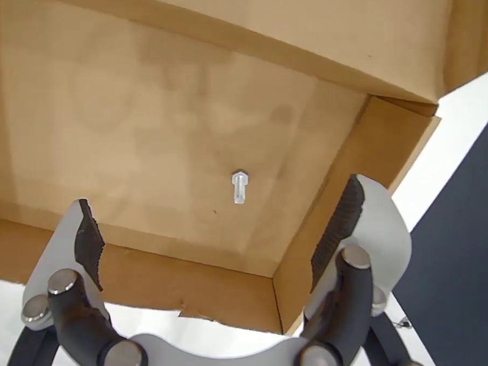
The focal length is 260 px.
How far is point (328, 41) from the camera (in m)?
0.116
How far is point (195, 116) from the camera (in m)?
0.198
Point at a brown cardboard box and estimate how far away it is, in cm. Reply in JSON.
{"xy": [107, 117], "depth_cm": 20.1}
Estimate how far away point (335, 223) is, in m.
0.100
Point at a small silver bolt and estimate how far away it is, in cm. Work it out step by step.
Pixel: (239, 188)
Edge pixels: (239, 170), (239, 204)
Size in pixels = 204 - 170 = 34 px
Physical size ≈ 2.8 cm
Depth = focal length × physical size / size in pixels = 260 × 2.8 / 34 = 21.4 cm
